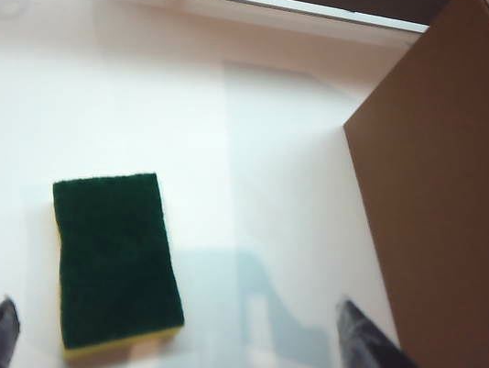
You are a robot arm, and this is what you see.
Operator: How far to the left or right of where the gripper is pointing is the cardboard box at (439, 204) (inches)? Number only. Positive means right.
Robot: +6.1
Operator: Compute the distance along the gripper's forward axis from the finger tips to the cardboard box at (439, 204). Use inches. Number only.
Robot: 6.4
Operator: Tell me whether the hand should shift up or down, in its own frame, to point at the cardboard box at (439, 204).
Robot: down
